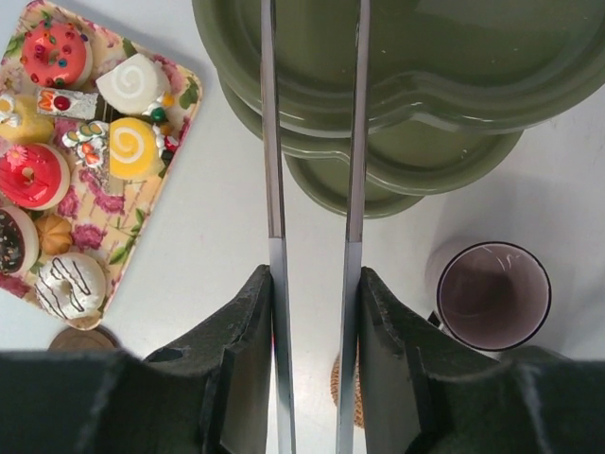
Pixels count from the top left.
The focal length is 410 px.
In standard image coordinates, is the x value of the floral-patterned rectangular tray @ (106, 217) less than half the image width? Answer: yes
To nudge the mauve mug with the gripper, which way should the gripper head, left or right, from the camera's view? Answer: right
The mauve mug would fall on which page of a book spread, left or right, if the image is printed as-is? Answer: right
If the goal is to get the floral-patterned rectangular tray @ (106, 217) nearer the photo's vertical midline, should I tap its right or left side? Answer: left
